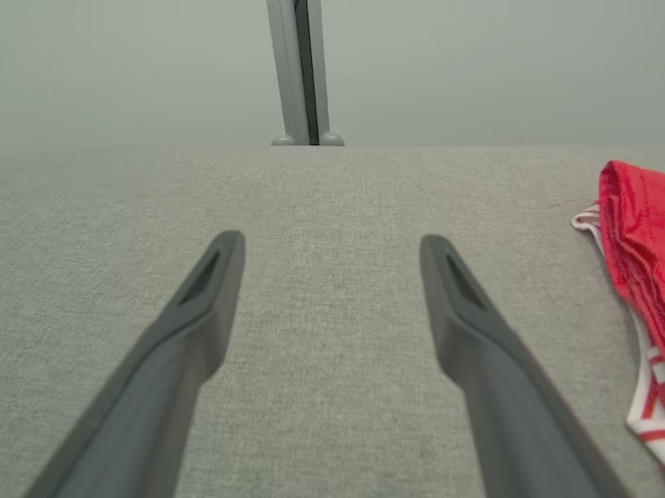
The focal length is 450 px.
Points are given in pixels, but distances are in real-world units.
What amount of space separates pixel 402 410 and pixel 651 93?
64.4 cm

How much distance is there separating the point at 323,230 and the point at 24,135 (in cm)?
73.2

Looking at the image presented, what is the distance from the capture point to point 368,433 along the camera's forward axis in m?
0.172

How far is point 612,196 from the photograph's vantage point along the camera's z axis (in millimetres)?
240

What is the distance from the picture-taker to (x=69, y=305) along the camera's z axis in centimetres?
23.5

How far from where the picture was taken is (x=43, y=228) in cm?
30.0

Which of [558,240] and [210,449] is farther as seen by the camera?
[558,240]

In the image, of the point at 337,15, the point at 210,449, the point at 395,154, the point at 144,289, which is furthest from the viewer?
the point at 337,15

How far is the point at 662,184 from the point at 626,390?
0.410 feet

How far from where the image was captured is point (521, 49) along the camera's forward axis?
1.913 feet

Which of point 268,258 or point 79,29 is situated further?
point 79,29

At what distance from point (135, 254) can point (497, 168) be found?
0.262 metres

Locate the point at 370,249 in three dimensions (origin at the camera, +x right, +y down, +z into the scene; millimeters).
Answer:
(21, -1, 258)

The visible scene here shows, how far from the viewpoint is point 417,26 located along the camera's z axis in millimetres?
584

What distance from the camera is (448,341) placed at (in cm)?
8.2

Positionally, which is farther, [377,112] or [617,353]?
[377,112]

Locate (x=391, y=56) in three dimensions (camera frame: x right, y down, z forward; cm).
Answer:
(8.1, -27.1, 61.2)

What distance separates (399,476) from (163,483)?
0.375 feet

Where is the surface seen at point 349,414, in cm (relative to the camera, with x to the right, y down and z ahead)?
(0.7, 6.4, 17.8)

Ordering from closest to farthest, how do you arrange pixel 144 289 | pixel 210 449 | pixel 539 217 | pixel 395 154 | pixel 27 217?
pixel 210 449
pixel 144 289
pixel 539 217
pixel 27 217
pixel 395 154

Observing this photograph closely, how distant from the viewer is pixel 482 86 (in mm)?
620

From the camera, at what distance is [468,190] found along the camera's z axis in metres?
0.309

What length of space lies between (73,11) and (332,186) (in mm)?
555
